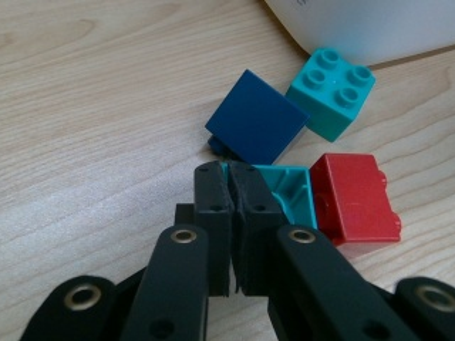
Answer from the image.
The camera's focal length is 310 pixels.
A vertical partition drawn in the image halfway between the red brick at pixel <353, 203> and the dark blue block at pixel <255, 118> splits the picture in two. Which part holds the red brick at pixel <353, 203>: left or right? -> right
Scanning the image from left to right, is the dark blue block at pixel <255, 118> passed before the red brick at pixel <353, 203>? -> yes
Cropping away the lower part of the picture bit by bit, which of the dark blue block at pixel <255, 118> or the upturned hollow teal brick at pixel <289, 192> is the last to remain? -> the dark blue block
